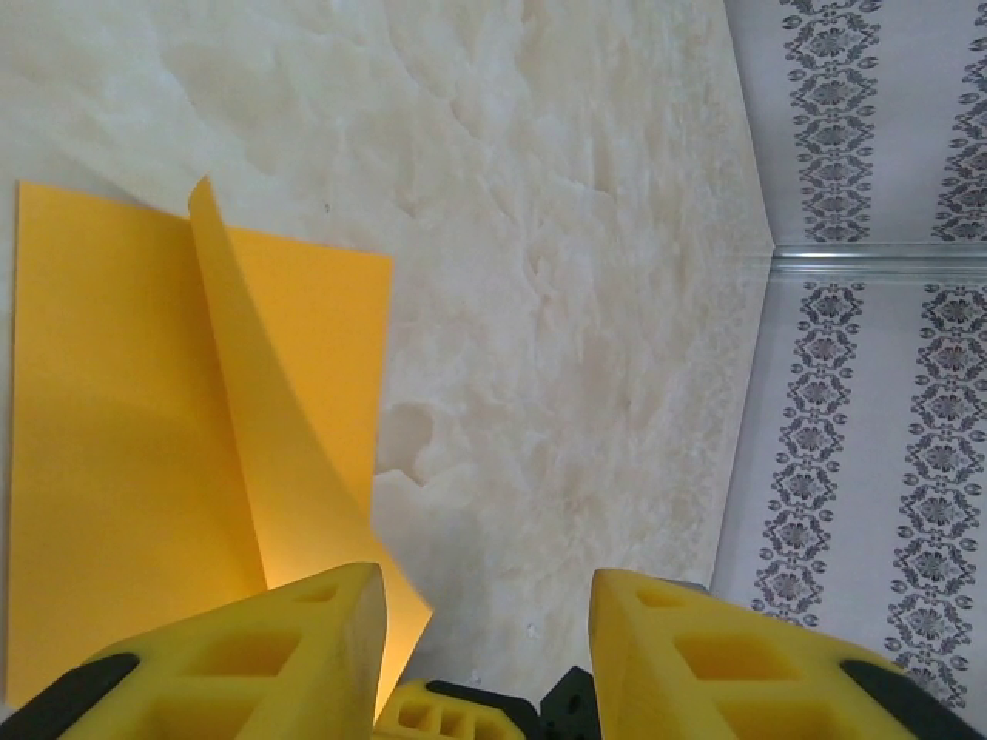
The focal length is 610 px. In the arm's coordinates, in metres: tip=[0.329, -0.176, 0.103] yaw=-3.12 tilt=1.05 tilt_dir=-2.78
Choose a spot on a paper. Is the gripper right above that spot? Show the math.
Paper: at (201, 358)
Where the gripper would land: (162, 490)
Error right in the picture: about 0.012 m
Error up in the picture: about 0.030 m
Picture right, in the arm's axes = (cos(yaw), sin(yaw)) = (cos(-3.12), sin(-3.12)) = (-1.000, -0.022)
Picture up, in the arm's axes = (-sin(yaw), cos(yaw)) = (0.022, -1.000)
Move = error right * picture right + error up * picture up = 0.012 * (-1.000, -0.022) + 0.030 * (0.022, -1.000) = (-0.011, -0.030) m
Target = tip + move = (0.329, -0.176) + (-0.011, -0.030) = (0.318, -0.206) m
Length of the move = sqrt((-0.011)^2 + (-0.030)^2) = 0.032 m
Lined up (within 0.02 m)? 0.032 >= 0.02, so no
